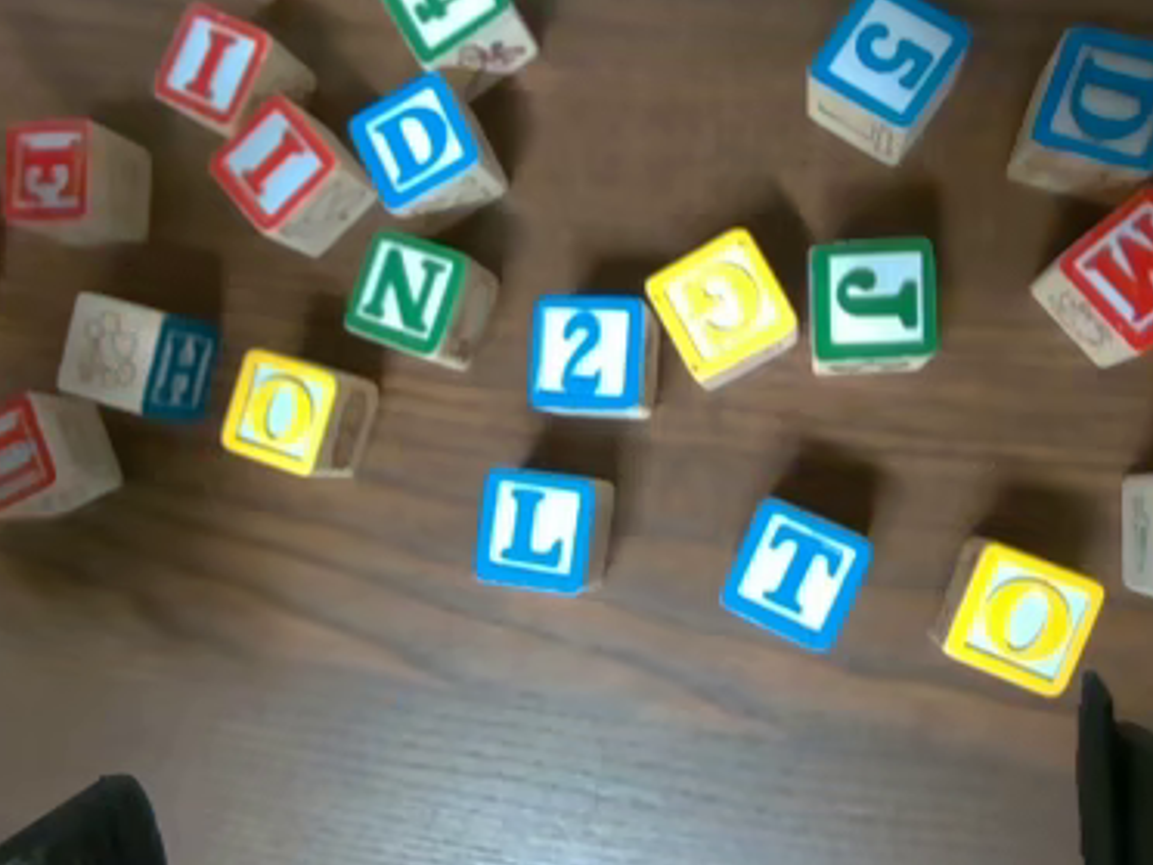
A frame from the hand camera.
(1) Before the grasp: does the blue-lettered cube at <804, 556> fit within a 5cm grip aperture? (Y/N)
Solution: Y
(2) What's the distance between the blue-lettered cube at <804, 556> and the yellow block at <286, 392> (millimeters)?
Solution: Approx. 149mm
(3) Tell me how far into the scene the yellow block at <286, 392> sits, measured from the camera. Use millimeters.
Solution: Approx. 283mm
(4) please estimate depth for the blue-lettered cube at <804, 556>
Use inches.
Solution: Approx. 10.0in
